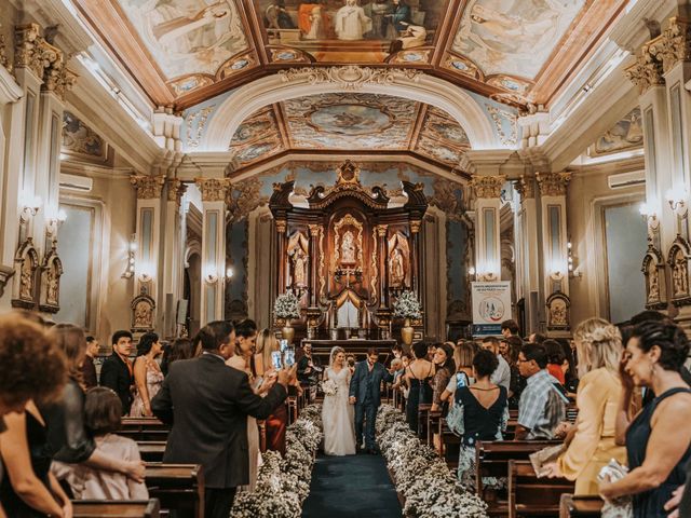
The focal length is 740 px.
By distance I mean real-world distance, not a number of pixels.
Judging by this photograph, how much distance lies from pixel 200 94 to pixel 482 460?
40.2 feet

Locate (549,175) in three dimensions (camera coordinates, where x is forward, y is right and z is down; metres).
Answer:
(15.16, 4.15, -1.70)

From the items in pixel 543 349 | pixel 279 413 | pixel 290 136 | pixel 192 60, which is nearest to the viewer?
pixel 543 349

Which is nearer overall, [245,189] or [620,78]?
[620,78]

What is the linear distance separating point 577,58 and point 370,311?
1049 cm

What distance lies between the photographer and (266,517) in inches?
211

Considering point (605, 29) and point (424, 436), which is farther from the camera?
point (605, 29)

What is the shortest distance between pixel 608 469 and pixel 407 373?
6.85 meters

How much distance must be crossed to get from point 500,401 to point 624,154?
10.7 m

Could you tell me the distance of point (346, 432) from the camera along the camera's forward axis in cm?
1045

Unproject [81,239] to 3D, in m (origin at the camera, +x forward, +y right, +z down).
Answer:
(14.74, -5.23, -0.40)

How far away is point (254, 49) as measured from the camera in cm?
1434

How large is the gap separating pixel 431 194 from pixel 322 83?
807 centimetres

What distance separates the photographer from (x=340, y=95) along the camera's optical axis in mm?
17391

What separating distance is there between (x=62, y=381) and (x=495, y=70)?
13.5 meters

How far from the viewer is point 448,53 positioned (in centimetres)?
1448

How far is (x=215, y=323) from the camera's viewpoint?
14.0ft

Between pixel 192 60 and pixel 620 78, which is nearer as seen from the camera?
pixel 620 78

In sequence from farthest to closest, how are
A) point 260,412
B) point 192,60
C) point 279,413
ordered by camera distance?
point 192,60
point 279,413
point 260,412

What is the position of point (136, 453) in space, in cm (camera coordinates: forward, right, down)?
(365, -103, 96)

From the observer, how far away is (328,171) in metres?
23.0

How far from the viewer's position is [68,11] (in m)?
9.38

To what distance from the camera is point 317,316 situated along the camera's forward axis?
2108cm
